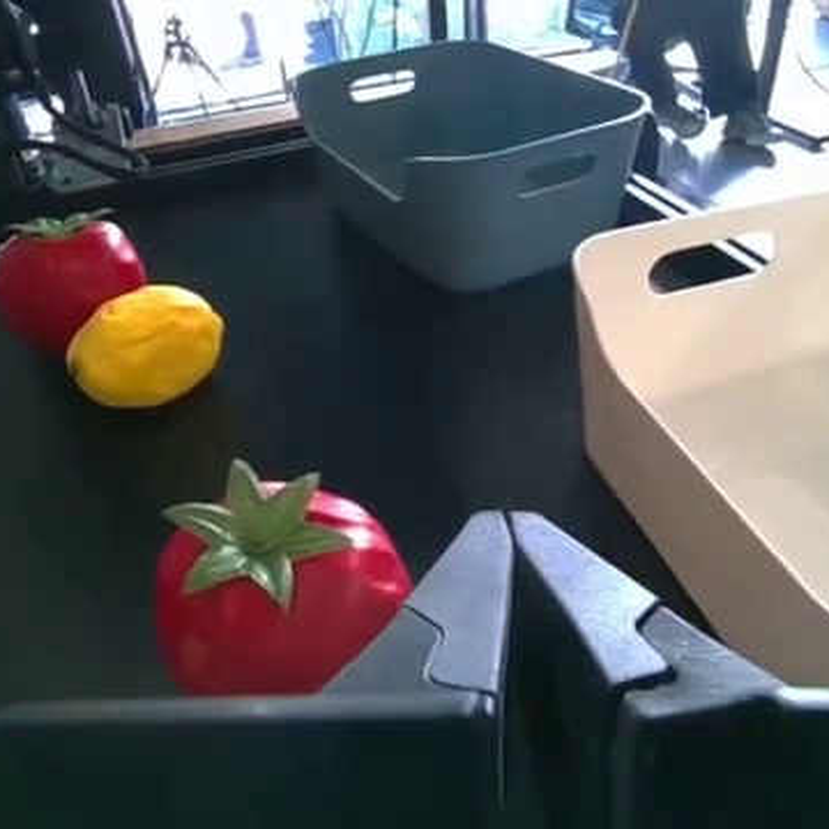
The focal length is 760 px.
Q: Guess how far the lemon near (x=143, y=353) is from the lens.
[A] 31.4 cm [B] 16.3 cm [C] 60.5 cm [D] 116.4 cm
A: [A]
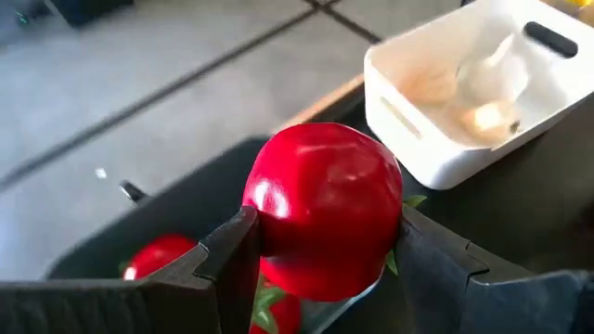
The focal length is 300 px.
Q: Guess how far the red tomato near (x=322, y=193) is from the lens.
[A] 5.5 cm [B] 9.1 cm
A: [B]
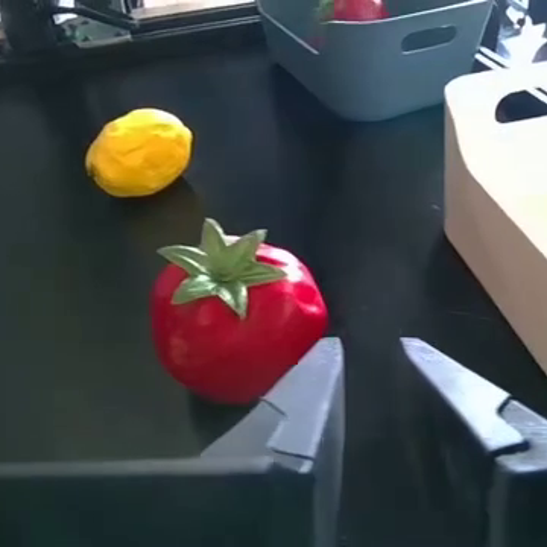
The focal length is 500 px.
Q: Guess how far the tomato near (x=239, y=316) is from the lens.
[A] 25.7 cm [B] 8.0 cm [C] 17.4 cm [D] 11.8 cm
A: [C]
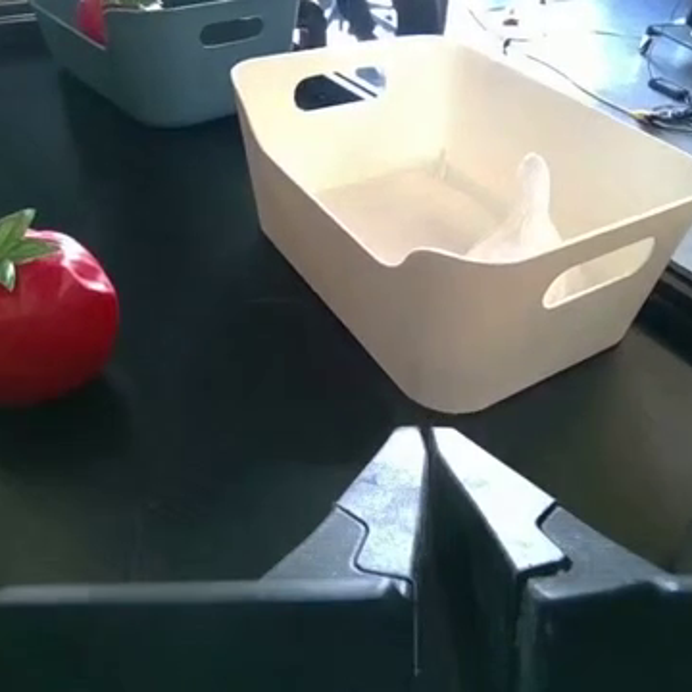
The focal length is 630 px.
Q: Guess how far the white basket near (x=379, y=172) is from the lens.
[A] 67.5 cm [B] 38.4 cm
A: [B]
